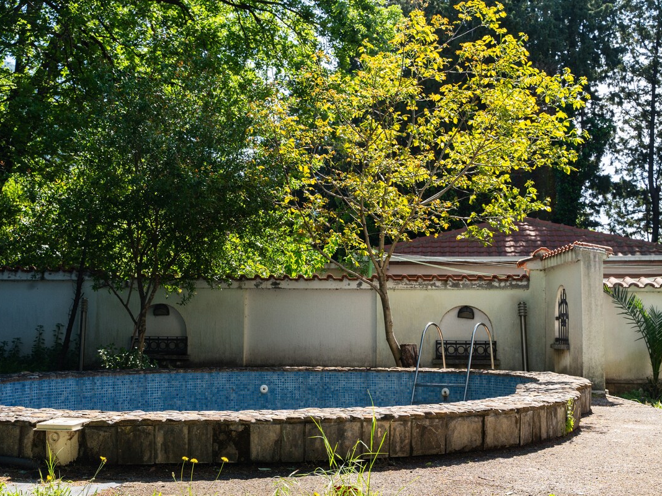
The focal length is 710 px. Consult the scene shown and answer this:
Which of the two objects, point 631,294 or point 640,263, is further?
point 640,263

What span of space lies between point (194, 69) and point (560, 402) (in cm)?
1001

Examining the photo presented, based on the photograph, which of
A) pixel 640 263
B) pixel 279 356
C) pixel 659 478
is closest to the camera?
pixel 659 478

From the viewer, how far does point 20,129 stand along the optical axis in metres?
15.6

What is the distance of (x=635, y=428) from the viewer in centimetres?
803

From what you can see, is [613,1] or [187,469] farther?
[613,1]

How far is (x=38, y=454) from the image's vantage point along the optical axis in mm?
5694

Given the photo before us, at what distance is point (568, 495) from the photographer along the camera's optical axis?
16.4 ft

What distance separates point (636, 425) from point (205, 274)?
8.34 metres

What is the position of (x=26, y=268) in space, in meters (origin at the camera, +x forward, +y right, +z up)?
(15.73, -6.84, -0.47)

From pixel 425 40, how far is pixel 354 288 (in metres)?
5.32

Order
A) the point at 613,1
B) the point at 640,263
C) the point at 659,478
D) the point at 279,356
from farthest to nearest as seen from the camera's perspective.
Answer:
the point at 613,1 → the point at 640,263 → the point at 279,356 → the point at 659,478

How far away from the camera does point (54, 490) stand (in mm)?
4648

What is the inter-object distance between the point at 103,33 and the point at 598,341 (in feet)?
43.6

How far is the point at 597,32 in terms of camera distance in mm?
34863

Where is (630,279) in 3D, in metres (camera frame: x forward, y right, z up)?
(13.54, 5.68, -0.59)

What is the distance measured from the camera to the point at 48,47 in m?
16.2

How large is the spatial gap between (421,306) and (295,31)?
842cm

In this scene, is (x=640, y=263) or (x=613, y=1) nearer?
(x=640, y=263)

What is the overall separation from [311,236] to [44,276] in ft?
20.7

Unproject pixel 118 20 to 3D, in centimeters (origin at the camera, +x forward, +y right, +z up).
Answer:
(1639, -496, 532)

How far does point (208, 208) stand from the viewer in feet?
41.0

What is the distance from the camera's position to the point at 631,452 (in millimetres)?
6619
